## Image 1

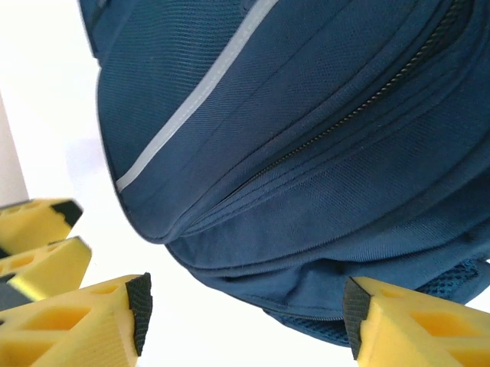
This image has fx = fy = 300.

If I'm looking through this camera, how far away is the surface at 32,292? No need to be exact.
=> Depth: 14 centimeters.
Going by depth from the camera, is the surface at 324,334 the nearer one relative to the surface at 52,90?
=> Yes
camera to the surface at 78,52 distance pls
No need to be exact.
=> Depth: 42 centimeters.
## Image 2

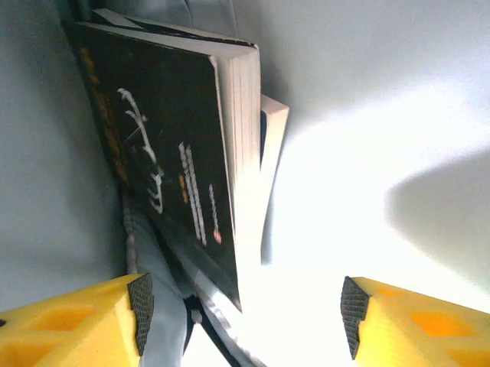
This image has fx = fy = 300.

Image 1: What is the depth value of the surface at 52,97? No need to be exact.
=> Somewhere near 48 centimeters.
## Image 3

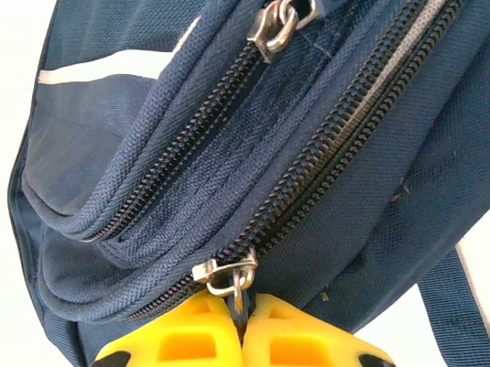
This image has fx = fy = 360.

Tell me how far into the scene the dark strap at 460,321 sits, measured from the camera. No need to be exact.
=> I'd say 18 centimeters.
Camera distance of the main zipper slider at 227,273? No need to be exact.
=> Looks like 8 centimeters.
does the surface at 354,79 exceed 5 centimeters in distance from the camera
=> Yes
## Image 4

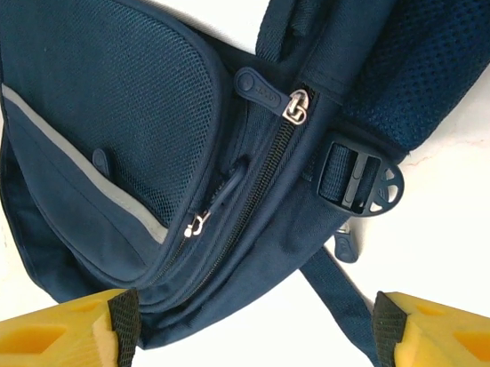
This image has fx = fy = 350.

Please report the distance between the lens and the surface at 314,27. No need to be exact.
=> Around 15 centimeters.
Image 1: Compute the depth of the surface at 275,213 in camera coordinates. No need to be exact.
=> About 14 centimeters from the camera.
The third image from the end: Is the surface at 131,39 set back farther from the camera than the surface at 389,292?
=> Yes
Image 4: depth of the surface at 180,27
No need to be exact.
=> Around 16 centimeters.
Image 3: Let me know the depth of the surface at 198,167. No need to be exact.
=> Depth: 9 centimeters.
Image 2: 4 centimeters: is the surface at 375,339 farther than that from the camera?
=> Yes
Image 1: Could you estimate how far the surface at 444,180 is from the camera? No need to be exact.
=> The surface at 444,180 sits about 9 centimeters away.
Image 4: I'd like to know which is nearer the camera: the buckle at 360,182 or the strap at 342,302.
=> Closer: the buckle
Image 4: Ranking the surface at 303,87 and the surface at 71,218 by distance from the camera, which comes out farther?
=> The surface at 71,218, I'd say.
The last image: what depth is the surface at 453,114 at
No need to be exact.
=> The surface at 453,114 sits about 17 centimeters away.
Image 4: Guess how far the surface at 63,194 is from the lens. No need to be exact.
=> Roughly 24 centimeters.
